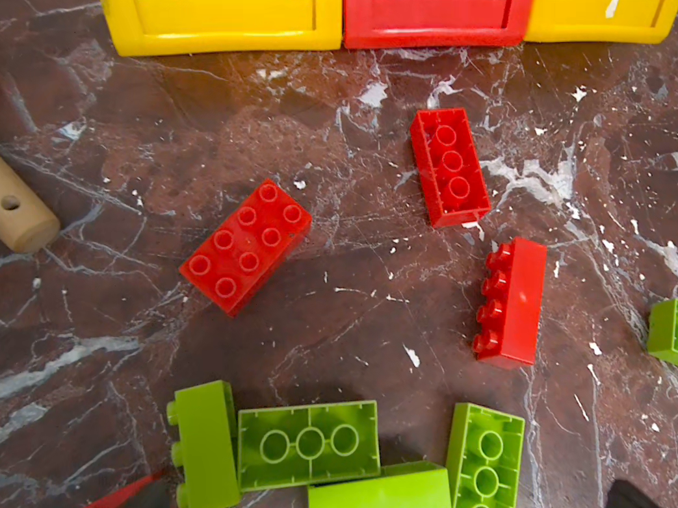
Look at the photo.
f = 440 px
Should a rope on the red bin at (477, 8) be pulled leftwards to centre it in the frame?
Yes.

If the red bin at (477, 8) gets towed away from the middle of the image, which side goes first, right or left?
Right.

